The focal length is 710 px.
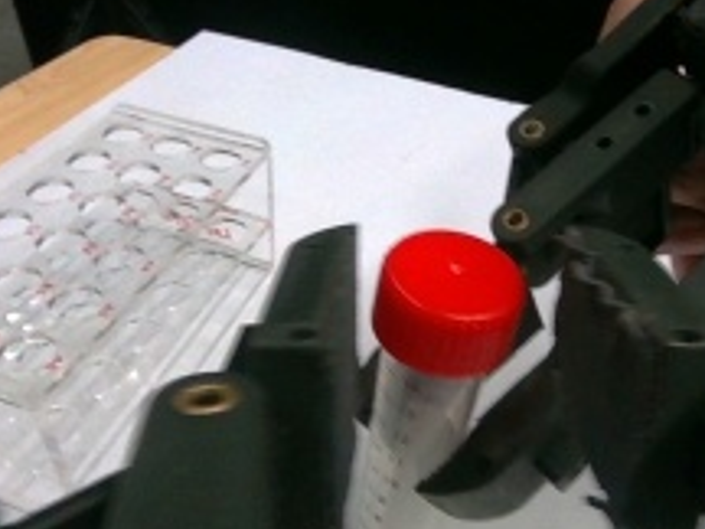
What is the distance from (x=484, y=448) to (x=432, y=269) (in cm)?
3.6

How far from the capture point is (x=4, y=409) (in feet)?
0.945

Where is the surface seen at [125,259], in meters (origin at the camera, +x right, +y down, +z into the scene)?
(-0.080, -0.002, 0.258)

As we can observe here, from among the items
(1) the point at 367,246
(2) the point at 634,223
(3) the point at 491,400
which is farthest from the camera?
(1) the point at 367,246

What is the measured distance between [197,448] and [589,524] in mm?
232

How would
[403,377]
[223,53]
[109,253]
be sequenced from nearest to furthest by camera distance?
1. [403,377]
2. [109,253]
3. [223,53]

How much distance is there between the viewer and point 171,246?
10.43 inches

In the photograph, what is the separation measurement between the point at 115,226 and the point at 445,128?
0.260 m

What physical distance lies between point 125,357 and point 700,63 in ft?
0.765

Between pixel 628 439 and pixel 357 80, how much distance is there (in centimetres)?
46.9

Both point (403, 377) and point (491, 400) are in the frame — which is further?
point (491, 400)

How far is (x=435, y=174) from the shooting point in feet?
1.404

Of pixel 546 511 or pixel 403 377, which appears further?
pixel 546 511

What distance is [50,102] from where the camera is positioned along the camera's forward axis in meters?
0.516

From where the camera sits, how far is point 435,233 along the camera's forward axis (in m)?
0.106

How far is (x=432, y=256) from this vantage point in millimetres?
104

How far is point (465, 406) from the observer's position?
0.111m

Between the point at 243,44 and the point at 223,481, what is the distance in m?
0.535

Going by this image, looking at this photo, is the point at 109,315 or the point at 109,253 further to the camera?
the point at 109,253

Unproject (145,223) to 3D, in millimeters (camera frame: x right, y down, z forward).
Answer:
(-78, -15, 273)

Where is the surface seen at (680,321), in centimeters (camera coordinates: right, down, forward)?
(3.5, 0.6, 7.3)

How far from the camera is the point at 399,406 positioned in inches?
4.39

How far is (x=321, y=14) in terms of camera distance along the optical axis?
114.8 centimetres
